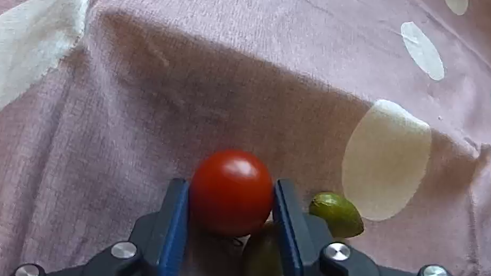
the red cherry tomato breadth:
2.9 cm
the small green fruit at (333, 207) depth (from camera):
13.5 cm
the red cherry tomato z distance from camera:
10.8 cm
